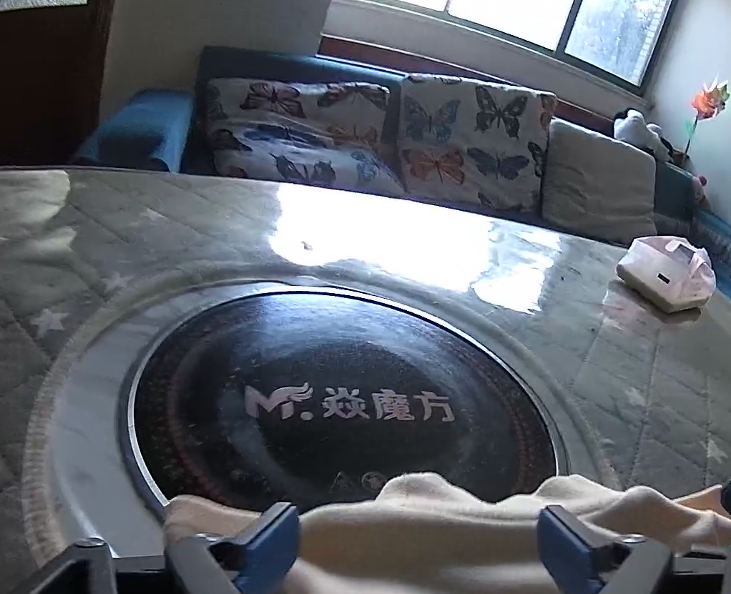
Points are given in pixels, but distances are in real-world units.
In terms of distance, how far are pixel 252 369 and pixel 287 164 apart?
1.32 metres

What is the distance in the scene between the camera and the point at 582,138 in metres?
1.95

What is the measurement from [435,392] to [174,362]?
0.14 meters

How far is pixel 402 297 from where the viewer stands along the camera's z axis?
1.273ft

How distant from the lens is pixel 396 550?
0.561 ft

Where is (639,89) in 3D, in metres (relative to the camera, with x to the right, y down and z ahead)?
(1.647, -1.371, 2.829)

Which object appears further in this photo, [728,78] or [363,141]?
[728,78]

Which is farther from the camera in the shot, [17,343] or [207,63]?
[207,63]

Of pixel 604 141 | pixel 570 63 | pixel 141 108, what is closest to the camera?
pixel 141 108

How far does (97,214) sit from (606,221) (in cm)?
195.5

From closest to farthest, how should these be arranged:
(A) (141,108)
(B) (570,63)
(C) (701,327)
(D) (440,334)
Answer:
(D) (440,334)
(C) (701,327)
(A) (141,108)
(B) (570,63)

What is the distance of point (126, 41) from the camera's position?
1601 mm

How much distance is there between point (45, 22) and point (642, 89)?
318.0 centimetres

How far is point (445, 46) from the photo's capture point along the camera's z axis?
242.4 centimetres

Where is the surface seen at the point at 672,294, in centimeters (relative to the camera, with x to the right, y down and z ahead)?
(32.1, -1.3, 49.4)

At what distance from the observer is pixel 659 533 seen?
7.79 inches

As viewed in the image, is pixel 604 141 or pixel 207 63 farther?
pixel 604 141

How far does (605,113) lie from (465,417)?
120.02 inches

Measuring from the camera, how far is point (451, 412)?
281 mm

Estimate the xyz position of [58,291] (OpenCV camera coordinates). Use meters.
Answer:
(-0.195, -0.011, 0.298)

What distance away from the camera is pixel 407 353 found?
1.056 feet

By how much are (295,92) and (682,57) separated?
7.785 ft

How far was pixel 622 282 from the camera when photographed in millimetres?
544
